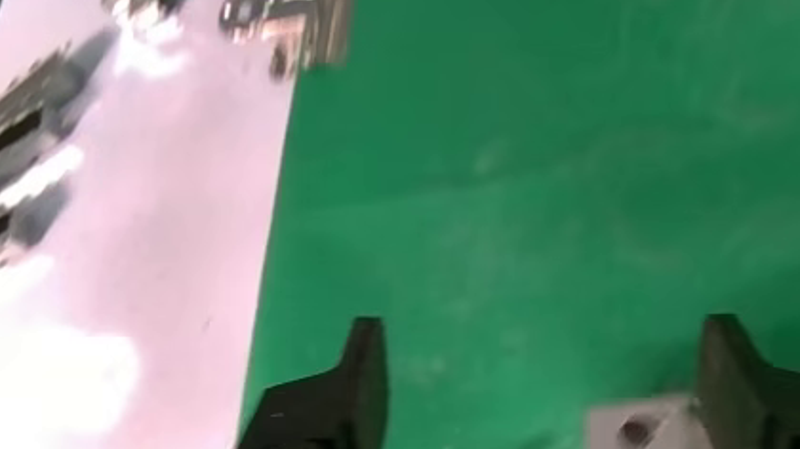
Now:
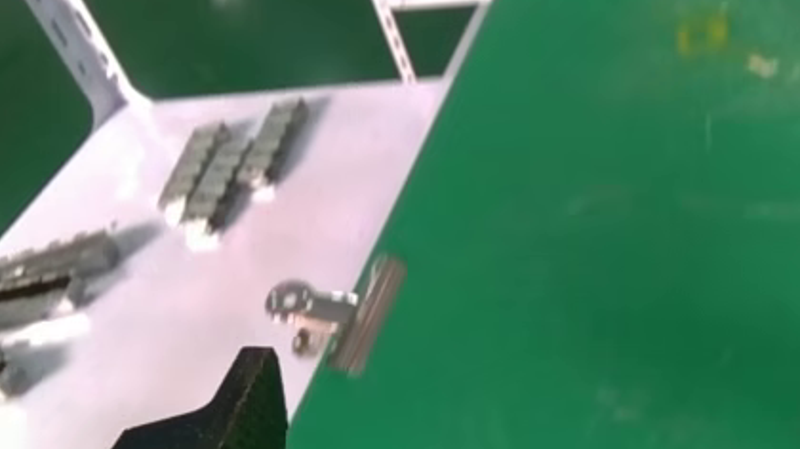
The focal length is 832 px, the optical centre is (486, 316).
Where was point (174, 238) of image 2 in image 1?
[131, 37]
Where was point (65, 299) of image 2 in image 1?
[47, 135]
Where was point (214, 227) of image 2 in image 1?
[167, 9]
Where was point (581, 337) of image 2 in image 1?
out of view
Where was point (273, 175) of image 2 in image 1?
out of view
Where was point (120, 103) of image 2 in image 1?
out of view
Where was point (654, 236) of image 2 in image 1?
out of view
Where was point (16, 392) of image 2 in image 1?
[33, 241]
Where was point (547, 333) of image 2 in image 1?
out of view
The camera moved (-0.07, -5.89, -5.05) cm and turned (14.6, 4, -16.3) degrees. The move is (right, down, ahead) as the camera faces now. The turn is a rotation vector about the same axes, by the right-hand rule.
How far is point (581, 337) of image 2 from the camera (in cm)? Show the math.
Match in image 1: out of view, so can't triangulate
Depth by eye ≈ 37.3 cm
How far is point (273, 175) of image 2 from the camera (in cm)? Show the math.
Match in image 1: out of view, so can't triangulate
Depth by eye ≈ 72.5 cm
